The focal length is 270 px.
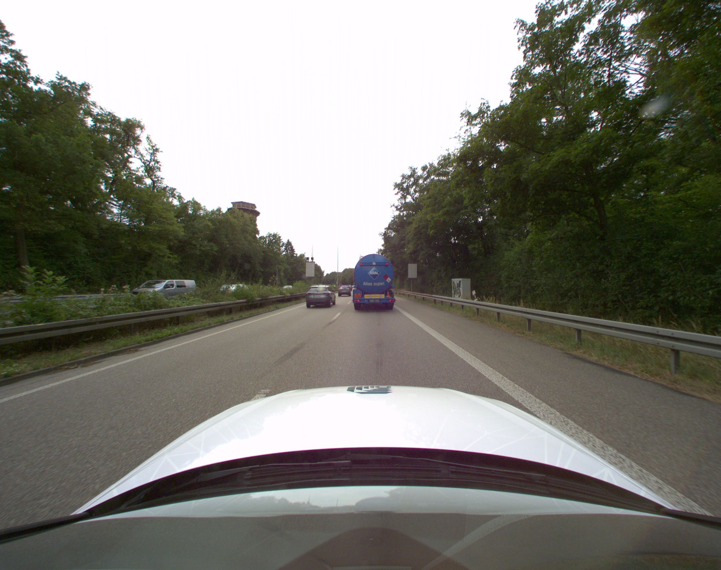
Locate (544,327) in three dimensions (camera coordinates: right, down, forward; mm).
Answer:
(5801, 1403, 8729)

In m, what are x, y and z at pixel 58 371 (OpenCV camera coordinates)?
(-5.62, 1.60, 4.93)

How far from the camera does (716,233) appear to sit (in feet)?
20.8

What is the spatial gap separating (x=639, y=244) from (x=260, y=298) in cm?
1783

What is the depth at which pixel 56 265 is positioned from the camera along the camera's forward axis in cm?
2169

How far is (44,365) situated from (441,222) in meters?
18.7

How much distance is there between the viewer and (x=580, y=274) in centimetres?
1037

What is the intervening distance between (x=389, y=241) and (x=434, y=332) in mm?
39147

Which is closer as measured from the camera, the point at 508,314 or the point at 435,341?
the point at 435,341

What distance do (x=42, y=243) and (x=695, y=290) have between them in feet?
126

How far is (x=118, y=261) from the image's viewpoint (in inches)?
1022

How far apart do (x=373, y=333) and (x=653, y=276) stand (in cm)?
849

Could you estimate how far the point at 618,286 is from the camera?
29.6 feet

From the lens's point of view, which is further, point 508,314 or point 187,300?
point 187,300

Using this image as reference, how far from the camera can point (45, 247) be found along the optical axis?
2213 centimetres

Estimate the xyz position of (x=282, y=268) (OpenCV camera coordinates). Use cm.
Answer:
(-2148, -383, 6945)

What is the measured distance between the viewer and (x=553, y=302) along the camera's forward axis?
11.9 metres

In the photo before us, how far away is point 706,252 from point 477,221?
14.7 m

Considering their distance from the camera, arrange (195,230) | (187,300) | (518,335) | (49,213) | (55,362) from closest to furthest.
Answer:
(55,362) → (518,335) → (187,300) → (49,213) → (195,230)

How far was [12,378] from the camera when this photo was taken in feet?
15.3

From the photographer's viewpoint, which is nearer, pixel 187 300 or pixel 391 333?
pixel 391 333

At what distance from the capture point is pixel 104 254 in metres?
25.1

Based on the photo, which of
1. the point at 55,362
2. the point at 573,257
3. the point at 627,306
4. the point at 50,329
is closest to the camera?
the point at 55,362
